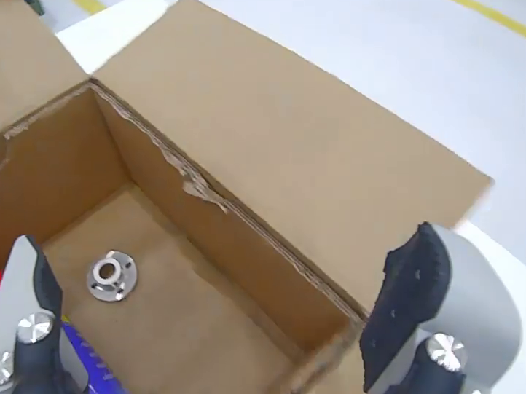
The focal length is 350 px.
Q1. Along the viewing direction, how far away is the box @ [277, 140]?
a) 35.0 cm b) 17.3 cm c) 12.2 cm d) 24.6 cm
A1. d

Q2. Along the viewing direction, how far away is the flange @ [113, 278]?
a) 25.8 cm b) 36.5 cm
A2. b

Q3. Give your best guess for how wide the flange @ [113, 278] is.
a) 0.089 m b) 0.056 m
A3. b

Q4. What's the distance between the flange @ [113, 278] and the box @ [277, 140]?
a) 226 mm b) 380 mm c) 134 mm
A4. a

